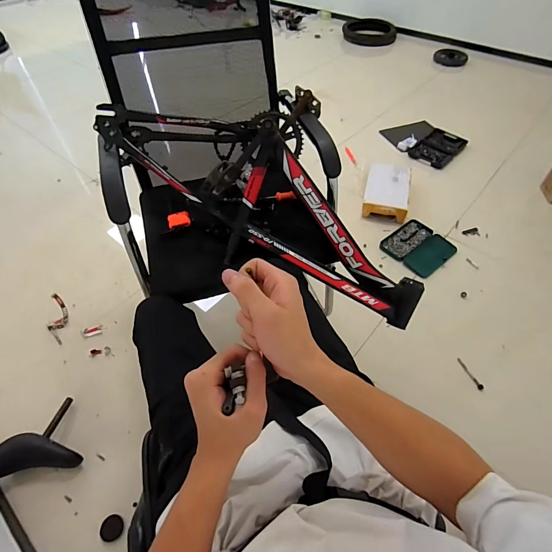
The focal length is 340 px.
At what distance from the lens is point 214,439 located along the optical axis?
0.32m

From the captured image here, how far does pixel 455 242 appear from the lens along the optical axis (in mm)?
1479

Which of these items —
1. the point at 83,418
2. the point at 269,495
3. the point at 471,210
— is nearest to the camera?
the point at 269,495

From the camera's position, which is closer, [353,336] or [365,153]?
[353,336]

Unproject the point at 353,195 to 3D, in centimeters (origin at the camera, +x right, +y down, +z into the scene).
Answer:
(38.5, -39.9, 170.5)

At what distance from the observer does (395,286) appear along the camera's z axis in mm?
813

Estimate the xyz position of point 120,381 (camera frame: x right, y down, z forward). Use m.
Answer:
(-0.498, 0.337, 1.094)

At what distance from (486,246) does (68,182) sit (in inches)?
79.03

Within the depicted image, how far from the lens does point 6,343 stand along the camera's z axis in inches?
46.58

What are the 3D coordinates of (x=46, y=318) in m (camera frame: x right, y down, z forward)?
(-0.828, 0.154, 1.235)

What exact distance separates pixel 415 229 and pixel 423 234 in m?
0.04

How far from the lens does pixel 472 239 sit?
147.7 cm

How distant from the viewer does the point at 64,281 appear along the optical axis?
4.418 feet

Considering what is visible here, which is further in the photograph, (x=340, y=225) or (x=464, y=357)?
(x=464, y=357)

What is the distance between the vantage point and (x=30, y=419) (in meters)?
1.02

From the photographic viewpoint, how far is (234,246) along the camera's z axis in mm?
821

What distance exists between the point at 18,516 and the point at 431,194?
1.94 m

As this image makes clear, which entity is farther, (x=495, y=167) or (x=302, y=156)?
(x=495, y=167)

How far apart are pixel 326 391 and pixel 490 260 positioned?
1359 millimetres

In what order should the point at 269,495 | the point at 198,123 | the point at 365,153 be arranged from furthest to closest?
the point at 365,153, the point at 198,123, the point at 269,495

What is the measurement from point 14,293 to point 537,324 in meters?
1.93

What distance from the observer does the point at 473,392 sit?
1066 mm

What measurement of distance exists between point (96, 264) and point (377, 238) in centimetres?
117.9
